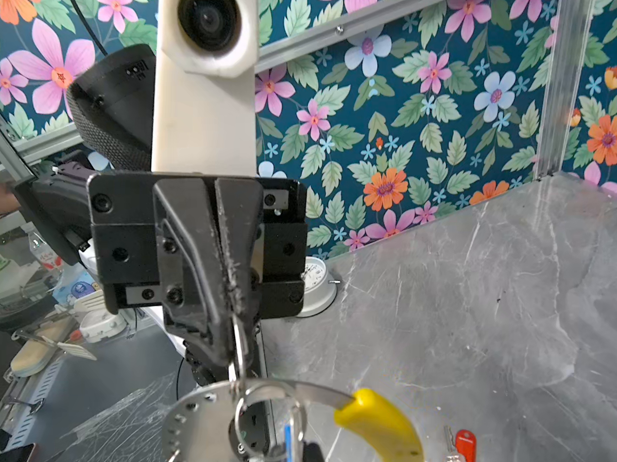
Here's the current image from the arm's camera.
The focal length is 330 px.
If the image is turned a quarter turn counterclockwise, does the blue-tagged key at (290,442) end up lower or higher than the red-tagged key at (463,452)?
Lower.
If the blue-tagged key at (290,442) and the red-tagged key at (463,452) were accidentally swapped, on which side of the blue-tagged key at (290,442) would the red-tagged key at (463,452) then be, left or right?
Left.
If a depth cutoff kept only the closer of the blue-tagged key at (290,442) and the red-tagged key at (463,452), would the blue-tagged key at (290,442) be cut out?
No.
